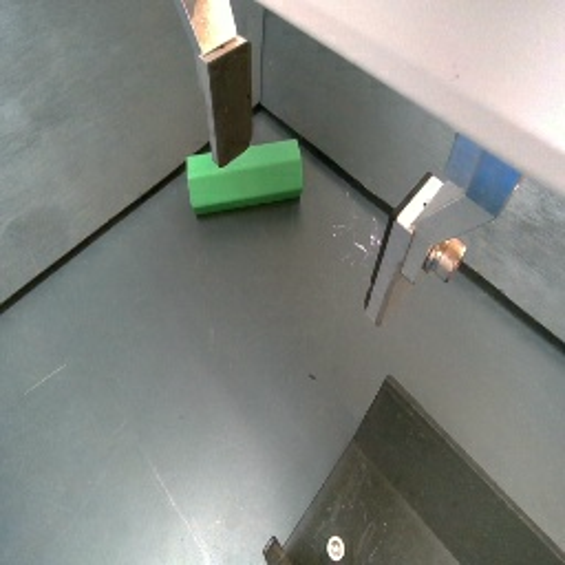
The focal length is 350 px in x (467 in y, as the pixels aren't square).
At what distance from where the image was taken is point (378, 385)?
247 millimetres

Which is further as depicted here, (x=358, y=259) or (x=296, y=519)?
(x=358, y=259)

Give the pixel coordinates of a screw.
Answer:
(336,548)

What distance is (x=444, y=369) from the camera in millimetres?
251

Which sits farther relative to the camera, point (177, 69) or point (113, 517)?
point (177, 69)

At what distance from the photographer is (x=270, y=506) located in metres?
0.214

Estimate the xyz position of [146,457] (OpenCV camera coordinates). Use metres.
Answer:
(-0.086, 0.086, 0.228)

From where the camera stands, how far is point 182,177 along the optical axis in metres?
0.346

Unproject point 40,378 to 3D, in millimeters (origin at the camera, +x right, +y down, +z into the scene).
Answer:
(-174, 52, 254)

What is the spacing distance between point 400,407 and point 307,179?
195mm

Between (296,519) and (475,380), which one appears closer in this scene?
(296,519)

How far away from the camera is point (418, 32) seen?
6.5cm

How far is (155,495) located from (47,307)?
0.154 metres

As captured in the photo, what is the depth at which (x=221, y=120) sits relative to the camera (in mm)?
145

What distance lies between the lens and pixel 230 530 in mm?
208

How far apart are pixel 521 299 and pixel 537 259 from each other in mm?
24

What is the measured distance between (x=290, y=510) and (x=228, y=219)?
192 mm

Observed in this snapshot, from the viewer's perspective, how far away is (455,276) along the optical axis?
28.8cm
